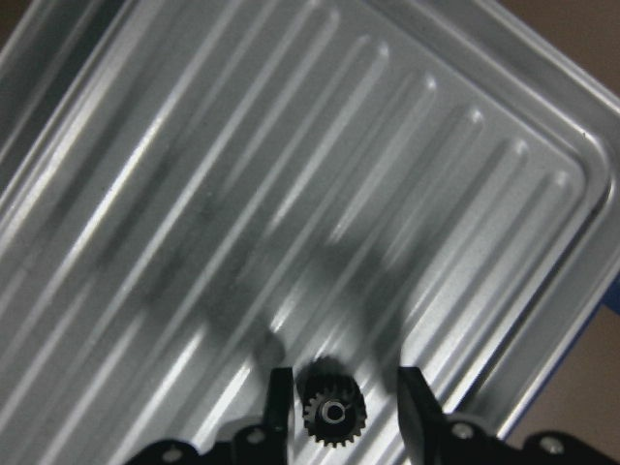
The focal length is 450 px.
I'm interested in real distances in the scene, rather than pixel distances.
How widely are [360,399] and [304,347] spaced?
2.6 cm

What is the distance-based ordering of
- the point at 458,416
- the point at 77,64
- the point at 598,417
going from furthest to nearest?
the point at 598,417 → the point at 77,64 → the point at 458,416

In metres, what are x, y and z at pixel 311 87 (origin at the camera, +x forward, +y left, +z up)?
(0.150, 0.000, 0.048)

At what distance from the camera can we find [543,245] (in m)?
0.161

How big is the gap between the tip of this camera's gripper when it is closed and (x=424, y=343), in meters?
0.034

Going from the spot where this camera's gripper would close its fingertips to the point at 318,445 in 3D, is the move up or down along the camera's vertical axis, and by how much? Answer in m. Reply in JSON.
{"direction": "down", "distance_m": 0.019}

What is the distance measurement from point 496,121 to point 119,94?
0.415ft

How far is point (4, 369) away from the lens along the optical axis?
0.151 meters

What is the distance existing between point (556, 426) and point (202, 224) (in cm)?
15.1

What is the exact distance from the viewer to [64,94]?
0.144 metres

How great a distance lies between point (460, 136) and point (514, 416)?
3.90 inches

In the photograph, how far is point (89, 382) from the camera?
15.4 centimetres

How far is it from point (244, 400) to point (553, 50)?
15.5cm

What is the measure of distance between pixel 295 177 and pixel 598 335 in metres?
0.126

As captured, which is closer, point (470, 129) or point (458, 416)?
point (458, 416)

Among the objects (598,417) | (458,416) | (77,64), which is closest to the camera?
(458,416)

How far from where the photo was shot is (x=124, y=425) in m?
0.156

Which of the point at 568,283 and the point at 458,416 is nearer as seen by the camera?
the point at 458,416

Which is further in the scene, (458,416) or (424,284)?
(424,284)

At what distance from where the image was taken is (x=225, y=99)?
0.487ft

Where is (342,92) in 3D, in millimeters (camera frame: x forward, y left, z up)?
(151, -10, 47)

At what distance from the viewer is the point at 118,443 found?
6.15 inches

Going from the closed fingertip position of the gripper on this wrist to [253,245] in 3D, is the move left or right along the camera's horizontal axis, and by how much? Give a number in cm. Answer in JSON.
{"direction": "left", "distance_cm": 3.2}

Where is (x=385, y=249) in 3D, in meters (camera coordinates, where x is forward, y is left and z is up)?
(0.157, -0.025, -0.006)

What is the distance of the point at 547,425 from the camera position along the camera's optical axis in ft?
0.553

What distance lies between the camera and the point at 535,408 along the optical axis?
168 millimetres

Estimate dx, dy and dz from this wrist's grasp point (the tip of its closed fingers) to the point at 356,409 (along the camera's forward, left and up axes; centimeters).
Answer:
(-1.2, -0.3, 0.0)
